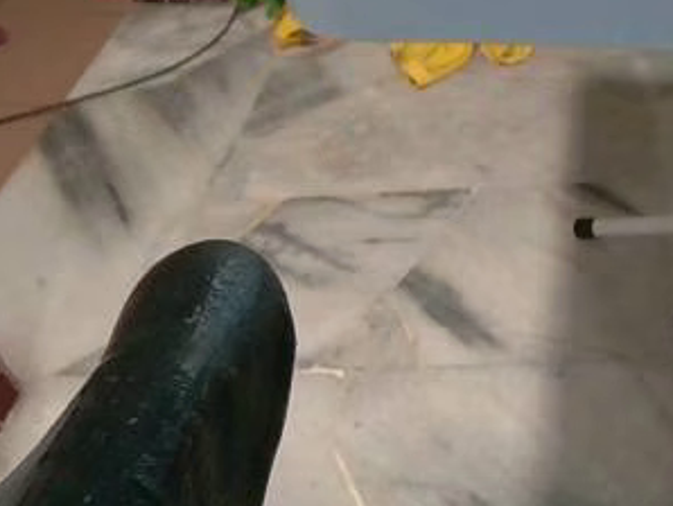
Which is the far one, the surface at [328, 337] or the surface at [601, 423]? The surface at [328, 337]
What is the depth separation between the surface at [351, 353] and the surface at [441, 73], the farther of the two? Roughly 13.2 inches
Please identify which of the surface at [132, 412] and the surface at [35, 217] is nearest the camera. The surface at [132, 412]
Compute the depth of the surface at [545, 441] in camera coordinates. Roughly 36.3 inches
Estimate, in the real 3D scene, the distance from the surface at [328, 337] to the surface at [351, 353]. Roughly 1.5 inches
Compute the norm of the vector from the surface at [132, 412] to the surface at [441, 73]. Roughly 53.1 inches
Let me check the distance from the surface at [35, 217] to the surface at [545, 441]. Roughly 29.7 inches
